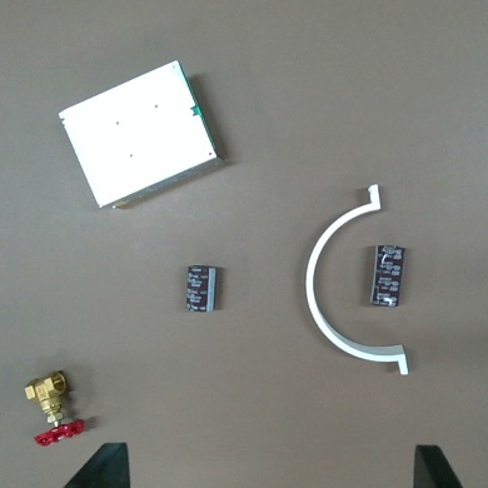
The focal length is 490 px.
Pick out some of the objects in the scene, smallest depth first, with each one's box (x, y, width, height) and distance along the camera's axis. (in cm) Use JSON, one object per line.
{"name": "white metal box", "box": [59, 61, 162, 147], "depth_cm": 47.2}
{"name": "white curved plastic part", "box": [305, 184, 103, 191], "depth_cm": 51.5}
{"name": "brass valve", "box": [25, 372, 43, 55], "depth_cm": 52.8}

